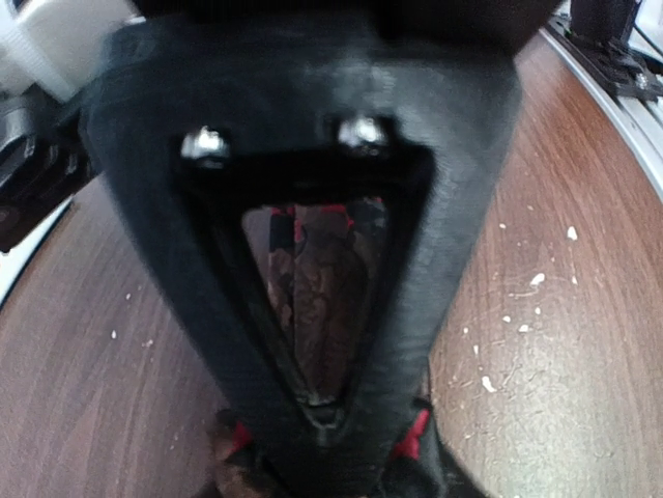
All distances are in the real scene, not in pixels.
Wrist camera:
I want to know how far point [561, 296] is from point [540, 264].
0.6 in.
Tell me the distance between the camera and point [557, 480].
3.1 in.
Tell me which of point [121, 388] and point [597, 478] is more distant from the lens.
Point [121, 388].
